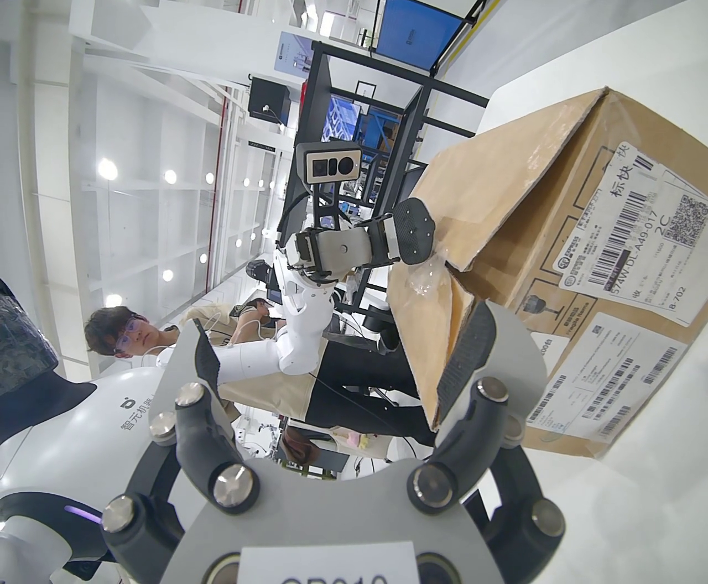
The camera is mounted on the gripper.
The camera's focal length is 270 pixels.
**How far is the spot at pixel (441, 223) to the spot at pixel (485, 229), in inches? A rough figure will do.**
3 in

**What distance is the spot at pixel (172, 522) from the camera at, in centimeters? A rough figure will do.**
6 cm

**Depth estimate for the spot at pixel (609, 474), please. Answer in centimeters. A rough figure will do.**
21 cm

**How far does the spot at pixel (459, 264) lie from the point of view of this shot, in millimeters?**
177 mm

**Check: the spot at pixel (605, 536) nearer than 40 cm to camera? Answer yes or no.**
yes

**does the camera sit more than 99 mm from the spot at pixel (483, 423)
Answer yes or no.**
no

